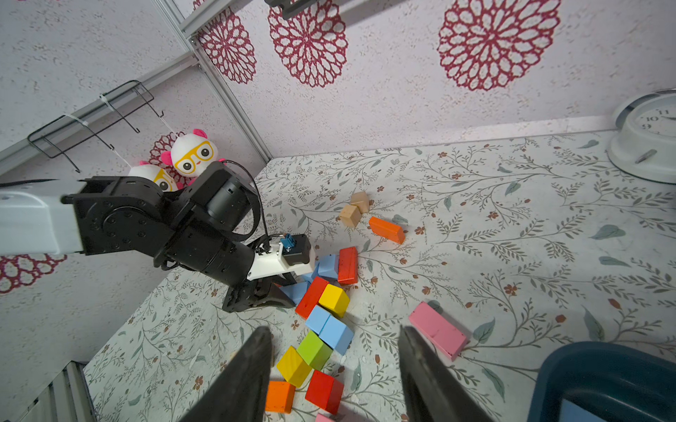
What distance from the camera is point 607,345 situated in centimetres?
17.6

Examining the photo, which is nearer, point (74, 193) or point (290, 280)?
point (74, 193)

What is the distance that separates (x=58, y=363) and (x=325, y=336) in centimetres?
69.2

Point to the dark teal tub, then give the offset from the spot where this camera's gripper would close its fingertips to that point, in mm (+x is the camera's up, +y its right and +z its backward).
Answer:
(603, 369), offset (-72, 215, -95)

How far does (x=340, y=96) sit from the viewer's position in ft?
1.998

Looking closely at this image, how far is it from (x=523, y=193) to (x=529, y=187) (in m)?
0.016

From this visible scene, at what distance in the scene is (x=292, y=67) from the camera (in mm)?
614

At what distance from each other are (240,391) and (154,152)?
0.778 metres

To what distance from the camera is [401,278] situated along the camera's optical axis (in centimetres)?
35.4

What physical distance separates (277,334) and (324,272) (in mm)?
118

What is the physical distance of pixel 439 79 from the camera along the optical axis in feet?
1.582

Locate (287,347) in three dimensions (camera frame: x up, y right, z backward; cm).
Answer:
(-19.8, -7.1, -35.4)

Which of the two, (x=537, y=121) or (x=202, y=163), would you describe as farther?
(x=202, y=163)

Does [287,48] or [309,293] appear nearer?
[309,293]

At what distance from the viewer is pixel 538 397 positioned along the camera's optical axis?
6.82 inches

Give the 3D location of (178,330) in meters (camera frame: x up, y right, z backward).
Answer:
(-0.234, -0.318, -0.477)

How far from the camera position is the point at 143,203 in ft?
0.771

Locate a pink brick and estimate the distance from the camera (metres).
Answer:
(436, 329), 0.276 metres

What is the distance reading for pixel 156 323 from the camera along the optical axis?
1.713 ft
